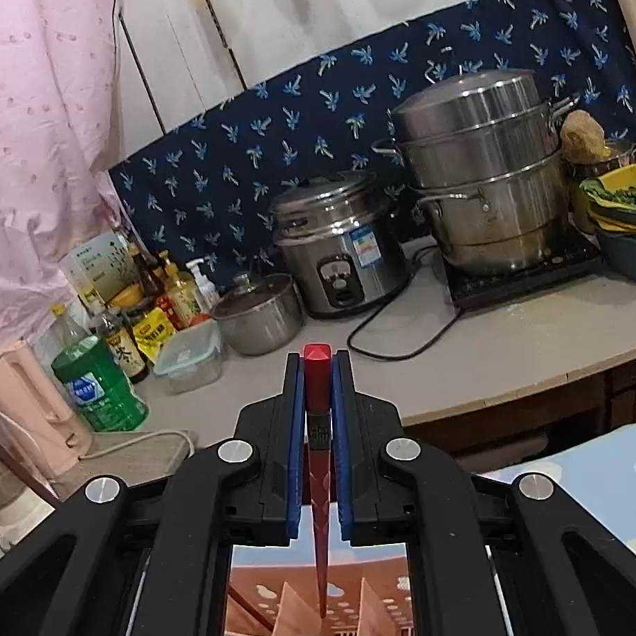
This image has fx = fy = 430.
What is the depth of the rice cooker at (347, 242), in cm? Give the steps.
Real span ~ 21.9 cm
Edges: (286, 265), (390, 226)
Apparent span = sqrt((390 - 286)**2 + (265 - 226)**2) = 111 px
Distance from the camera = focal length * real span / apparent span = 430 * 21.9 / 111 = 84.8 cm
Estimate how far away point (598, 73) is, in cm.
74.0
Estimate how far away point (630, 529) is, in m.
0.26
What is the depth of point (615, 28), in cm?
70.1
